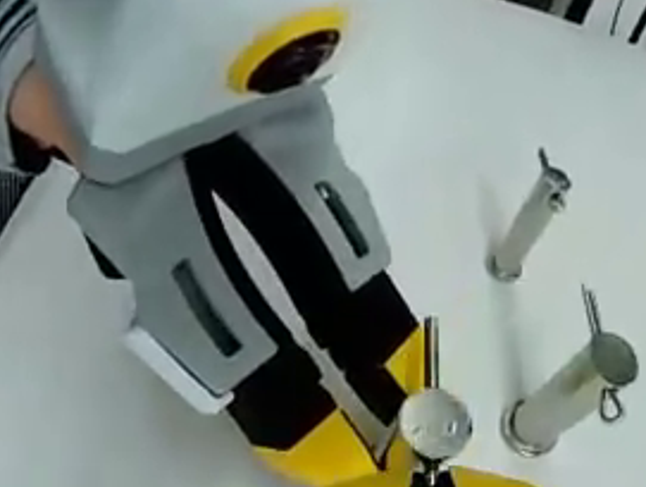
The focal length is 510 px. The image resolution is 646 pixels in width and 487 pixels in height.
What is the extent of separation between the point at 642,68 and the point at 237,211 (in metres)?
0.499

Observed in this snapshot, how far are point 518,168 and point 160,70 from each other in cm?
25.2

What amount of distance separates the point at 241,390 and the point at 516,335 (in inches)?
5.47

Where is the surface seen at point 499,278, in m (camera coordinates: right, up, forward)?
(0.085, -0.017, 0.232)

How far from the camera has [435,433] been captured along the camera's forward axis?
118mm

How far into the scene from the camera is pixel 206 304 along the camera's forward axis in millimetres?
124

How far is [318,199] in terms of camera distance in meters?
0.151

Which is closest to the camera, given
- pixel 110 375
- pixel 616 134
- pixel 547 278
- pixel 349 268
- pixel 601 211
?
pixel 349 268

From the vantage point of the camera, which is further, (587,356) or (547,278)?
(547,278)

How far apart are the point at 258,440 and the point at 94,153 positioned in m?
0.081

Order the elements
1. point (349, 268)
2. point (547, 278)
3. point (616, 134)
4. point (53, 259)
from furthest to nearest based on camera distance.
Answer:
point (616, 134) > point (547, 278) > point (53, 259) > point (349, 268)

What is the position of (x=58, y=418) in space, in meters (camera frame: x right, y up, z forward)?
(-0.102, -0.064, 0.164)

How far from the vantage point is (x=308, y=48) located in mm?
98

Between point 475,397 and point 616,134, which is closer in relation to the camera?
point 475,397

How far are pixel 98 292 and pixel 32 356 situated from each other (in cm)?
4.1

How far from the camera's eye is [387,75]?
336 millimetres

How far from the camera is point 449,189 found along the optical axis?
26.8 centimetres

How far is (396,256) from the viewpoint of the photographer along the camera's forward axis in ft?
0.766

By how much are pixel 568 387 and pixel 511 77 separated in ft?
0.954

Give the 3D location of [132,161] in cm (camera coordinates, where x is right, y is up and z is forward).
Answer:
(-4.4, 1.8, 10.9)

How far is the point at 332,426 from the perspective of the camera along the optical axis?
131 mm

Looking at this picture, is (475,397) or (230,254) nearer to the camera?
(230,254)

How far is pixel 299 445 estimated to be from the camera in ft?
0.414
